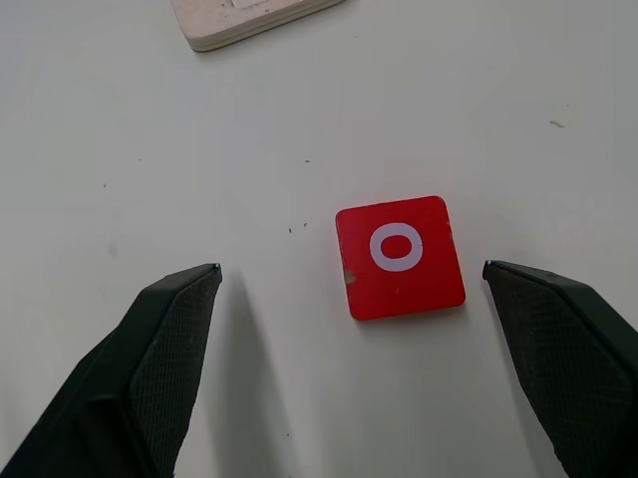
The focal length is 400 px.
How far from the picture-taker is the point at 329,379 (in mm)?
118

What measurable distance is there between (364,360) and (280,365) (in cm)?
2.6

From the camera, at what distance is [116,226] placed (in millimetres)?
138

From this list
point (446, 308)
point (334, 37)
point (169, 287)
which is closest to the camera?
point (169, 287)

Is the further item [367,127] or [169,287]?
[367,127]

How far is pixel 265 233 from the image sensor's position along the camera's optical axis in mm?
130

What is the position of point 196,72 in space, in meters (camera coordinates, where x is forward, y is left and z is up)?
(0.150, 0.045, 0.064)

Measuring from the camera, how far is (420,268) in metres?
0.113

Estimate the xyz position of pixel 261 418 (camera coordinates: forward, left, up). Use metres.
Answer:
(0.118, 0.016, -0.054)

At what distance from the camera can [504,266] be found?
0.312 feet

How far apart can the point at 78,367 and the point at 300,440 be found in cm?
7.6

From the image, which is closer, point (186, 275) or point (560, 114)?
point (186, 275)

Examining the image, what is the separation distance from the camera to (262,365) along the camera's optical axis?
4.75 inches

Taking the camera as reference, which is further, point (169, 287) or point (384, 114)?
point (384, 114)

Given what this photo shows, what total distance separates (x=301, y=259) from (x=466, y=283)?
0.167ft

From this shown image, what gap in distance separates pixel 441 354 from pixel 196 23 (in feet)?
0.480

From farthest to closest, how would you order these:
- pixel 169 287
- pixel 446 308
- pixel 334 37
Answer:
1. pixel 334 37
2. pixel 446 308
3. pixel 169 287

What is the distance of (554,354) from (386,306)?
47 millimetres

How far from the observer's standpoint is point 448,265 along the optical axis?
0.113m

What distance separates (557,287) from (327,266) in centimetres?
6.6

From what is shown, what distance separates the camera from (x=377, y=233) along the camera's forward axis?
11.7cm

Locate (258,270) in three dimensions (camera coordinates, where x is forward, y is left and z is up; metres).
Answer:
(0.127, 0.018, -0.010)

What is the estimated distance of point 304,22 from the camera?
5.92 inches
